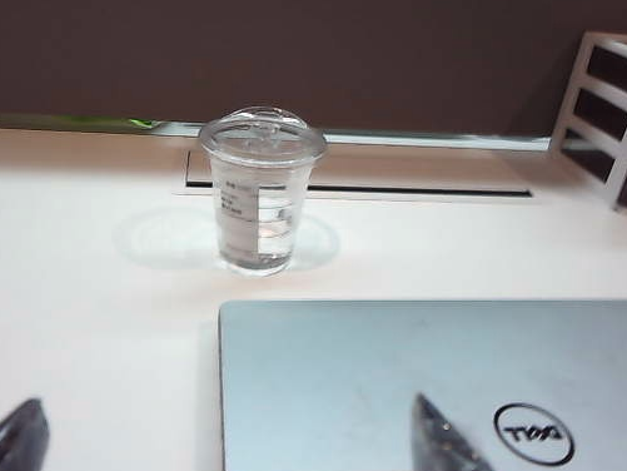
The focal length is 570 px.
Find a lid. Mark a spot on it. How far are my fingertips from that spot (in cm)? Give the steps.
Where the fingertips would meet: at (226, 418), depth: about 9.5 cm
Lid: at (267, 138), depth: about 40.7 cm
Ahead = object depth - fingertip depth = 40.7 - 9.5 = 31.2 cm
Right of the fingertips: about -0.2 cm
Down from the fingertips: about -7.5 cm
Straight-line distance = sqrt(ahead^2 + right^2 + down^2) = sqrt(31.2^2 + (-0.2)^2 + (-7.5)^2) = 32.1 cm
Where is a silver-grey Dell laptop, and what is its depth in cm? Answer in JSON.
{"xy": [556, 388], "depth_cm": 32.8}
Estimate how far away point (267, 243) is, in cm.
42.2
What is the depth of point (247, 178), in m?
0.391
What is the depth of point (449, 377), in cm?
32.7
